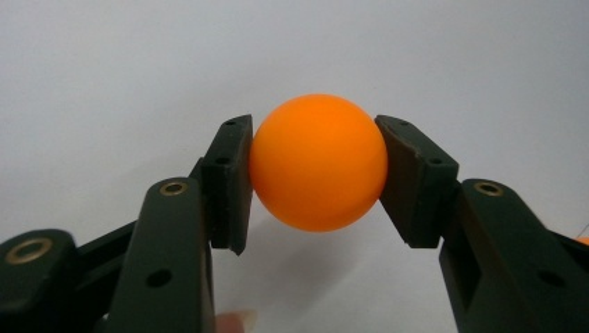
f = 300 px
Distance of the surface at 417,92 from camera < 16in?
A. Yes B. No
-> A.
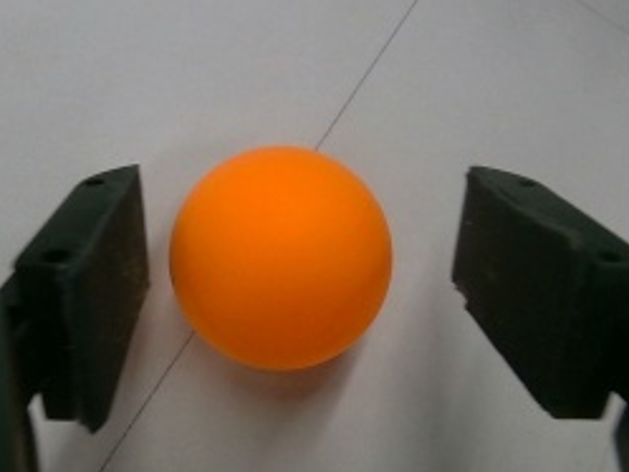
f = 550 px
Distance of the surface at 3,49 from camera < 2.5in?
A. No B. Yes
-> A.
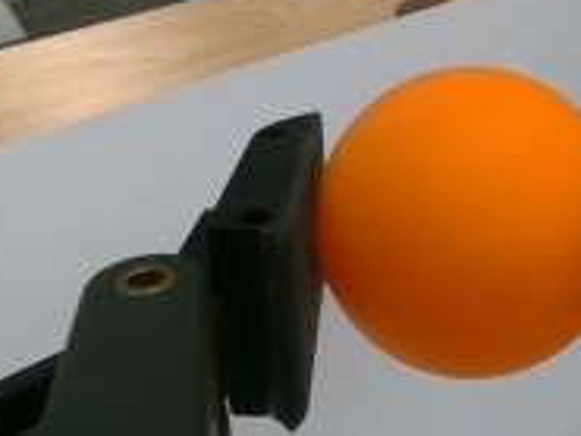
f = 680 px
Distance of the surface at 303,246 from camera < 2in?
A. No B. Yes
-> A.
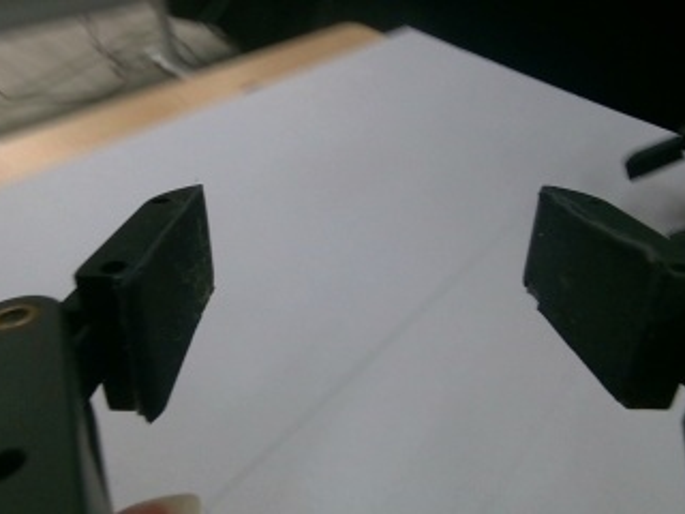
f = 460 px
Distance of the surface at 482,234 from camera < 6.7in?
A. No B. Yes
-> A.
